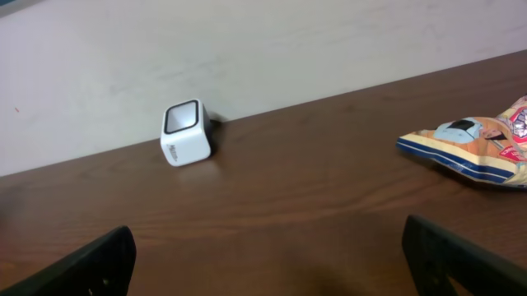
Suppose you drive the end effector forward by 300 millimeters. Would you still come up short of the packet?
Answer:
Nope
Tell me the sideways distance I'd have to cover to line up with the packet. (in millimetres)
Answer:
Roughly 218 millimeters to the right.
